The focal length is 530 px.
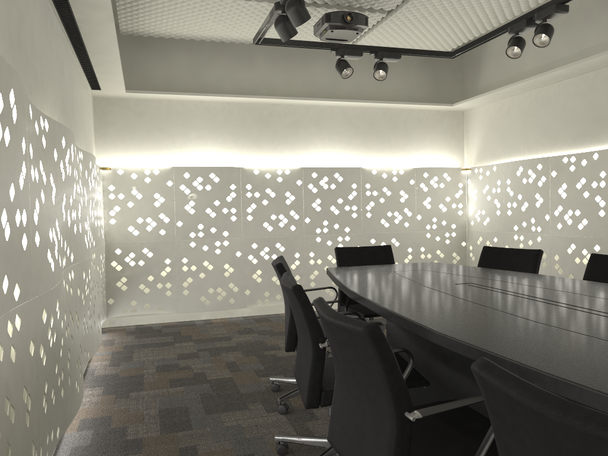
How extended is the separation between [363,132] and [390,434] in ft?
14.2

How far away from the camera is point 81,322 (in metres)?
2.82

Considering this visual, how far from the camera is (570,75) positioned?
13.6 feet

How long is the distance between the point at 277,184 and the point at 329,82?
1.17 metres

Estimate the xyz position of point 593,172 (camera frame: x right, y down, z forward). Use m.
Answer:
(2.18, -0.42, 3.96)

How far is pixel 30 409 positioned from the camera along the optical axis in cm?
157

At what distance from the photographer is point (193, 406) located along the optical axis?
2747 millimetres

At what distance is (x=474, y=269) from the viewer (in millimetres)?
2998

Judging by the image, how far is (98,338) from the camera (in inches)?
140

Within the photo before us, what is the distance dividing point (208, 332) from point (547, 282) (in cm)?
281

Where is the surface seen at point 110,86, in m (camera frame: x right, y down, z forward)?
(-1.54, -1.13, 4.19)

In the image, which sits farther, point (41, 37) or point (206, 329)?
point (206, 329)

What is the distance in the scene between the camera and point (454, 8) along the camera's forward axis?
12.9ft

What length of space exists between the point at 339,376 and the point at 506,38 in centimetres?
446

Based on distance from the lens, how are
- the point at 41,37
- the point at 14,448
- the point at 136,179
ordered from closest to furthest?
the point at 14,448
the point at 41,37
the point at 136,179

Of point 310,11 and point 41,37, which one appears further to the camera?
point 310,11

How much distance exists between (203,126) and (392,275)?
2.76 m

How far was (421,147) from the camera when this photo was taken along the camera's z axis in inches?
217

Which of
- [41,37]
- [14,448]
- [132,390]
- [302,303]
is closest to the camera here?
[14,448]

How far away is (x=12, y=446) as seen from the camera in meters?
1.35

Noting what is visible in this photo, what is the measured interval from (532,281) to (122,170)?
139 inches

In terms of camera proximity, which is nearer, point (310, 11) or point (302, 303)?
point (302, 303)

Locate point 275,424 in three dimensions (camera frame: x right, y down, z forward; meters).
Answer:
(-0.13, 0.93, 2.50)
